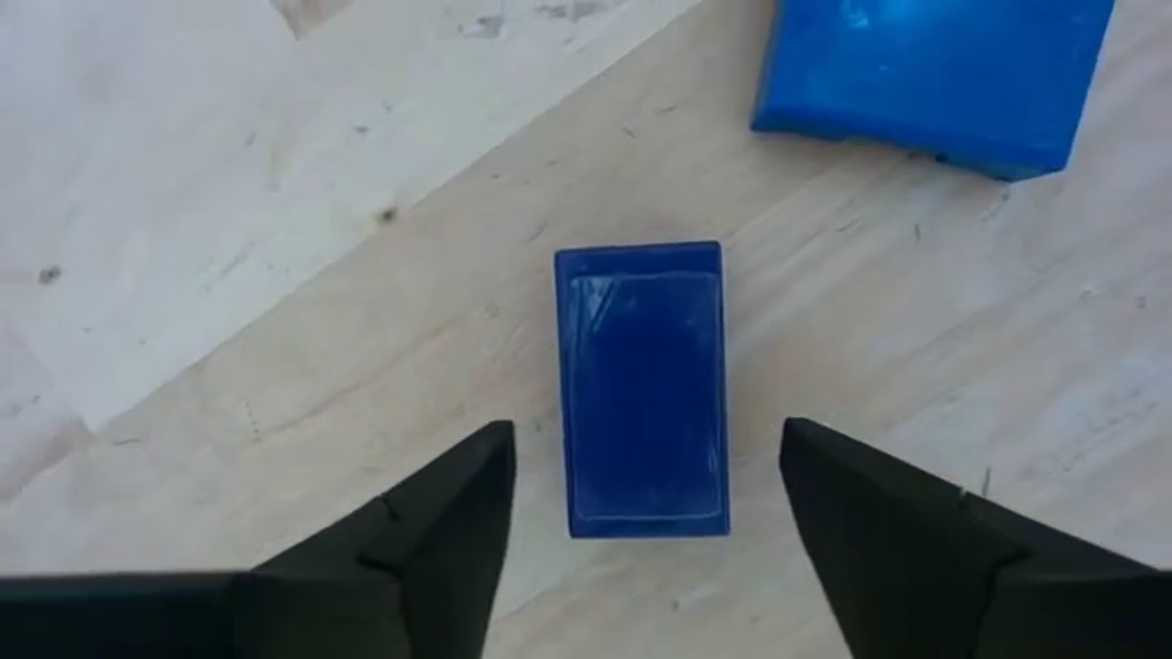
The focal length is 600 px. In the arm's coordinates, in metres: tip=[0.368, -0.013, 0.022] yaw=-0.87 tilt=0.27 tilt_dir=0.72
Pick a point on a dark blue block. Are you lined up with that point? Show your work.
Dark blue block: pixel (641, 310)
Going straight down, the gripper lands at: (640, 423)
Error right in the image ≈ 0.000 m
Error up in the image ≈ 0.023 m
Image right, in the arm's axes = (cos(yaw), sin(yaw)) = (cos(-0.87), sin(-0.87)) = (0.645, -0.764)
Image up, in the arm's axes = (-sin(yaw), cos(yaw)) = (0.764, 0.645)
Move = error right × image right + error up × image up = 0.000 × (0.645, -0.764) + 0.023 × (0.764, 0.645) = (0.018, 0.015) m
New position = tip + move = (0.368, -0.013) + (0.018, 0.015) = (0.386, 0.002) m
Length of the move = √(0.018² + 0.015²) = 0.023 m
Lined up (within 0.02 m)? 0.023 ≥ 0.02, so no
